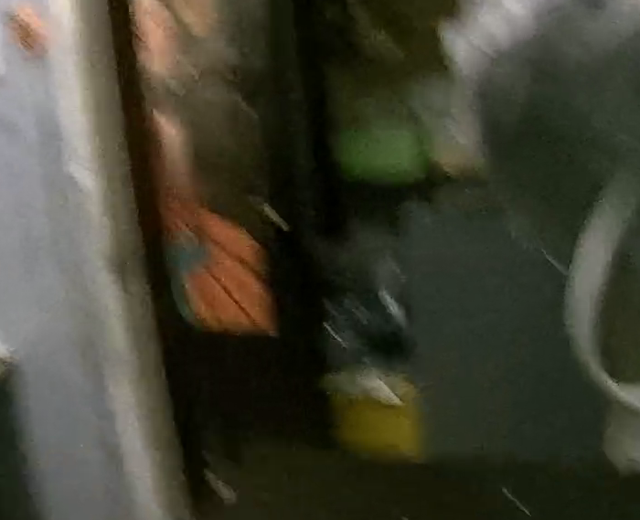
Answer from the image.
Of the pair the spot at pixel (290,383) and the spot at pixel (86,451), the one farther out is the spot at pixel (290,383).
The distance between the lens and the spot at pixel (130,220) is 103.9 cm.
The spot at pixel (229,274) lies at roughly 184.7 cm from the camera.
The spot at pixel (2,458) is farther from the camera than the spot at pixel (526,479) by 63.3 cm.
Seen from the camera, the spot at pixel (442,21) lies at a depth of 197.5 cm.
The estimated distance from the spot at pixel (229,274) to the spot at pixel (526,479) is 140.2 cm.
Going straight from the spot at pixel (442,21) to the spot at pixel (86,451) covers 159.3 cm.
